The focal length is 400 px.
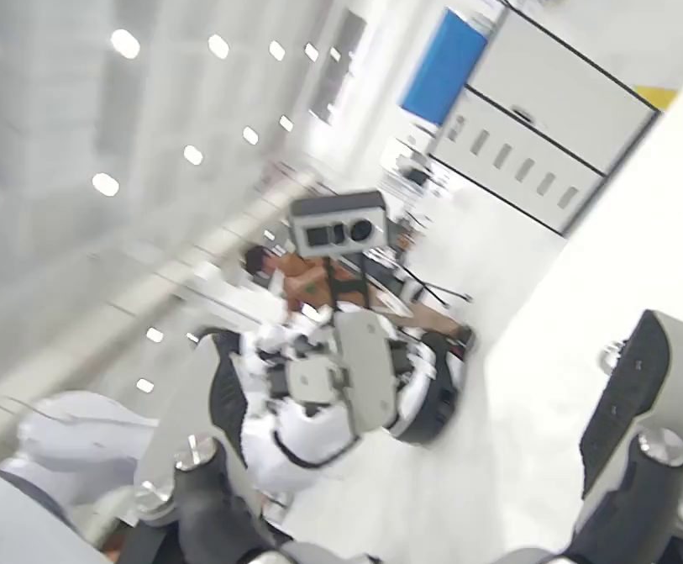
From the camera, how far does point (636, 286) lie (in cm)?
34.0

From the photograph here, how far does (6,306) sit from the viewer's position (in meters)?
4.13

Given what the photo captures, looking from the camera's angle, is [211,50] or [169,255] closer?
[211,50]

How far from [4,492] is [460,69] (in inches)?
89.70

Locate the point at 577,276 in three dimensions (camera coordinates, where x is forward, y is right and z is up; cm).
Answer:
(45.0, 28.7, 0.9)

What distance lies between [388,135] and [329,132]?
95.4 centimetres

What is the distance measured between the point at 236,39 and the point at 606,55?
403.2 centimetres

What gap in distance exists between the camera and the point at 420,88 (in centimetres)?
212.3

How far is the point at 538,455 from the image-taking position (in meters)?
0.37

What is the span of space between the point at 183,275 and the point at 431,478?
448.7cm

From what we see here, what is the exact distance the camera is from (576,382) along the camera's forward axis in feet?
1.19

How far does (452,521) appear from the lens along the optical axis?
1.73 metres

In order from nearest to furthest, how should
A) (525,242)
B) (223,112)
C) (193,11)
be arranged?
(525,242) < (193,11) < (223,112)

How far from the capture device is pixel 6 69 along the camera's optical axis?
10.576 ft

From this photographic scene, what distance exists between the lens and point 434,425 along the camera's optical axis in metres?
2.26

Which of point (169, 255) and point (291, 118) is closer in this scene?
point (169, 255)

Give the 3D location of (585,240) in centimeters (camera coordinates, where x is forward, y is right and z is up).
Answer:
(46.9, 30.9, 5.5)

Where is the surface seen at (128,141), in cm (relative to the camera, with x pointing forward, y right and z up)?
(450.7, -214.1, 144.2)

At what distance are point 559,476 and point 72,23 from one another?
448.2cm

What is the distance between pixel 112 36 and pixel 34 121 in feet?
3.28

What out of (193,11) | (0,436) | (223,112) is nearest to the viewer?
(0,436)

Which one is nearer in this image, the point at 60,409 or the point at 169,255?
the point at 60,409

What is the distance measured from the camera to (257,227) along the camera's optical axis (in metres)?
6.48
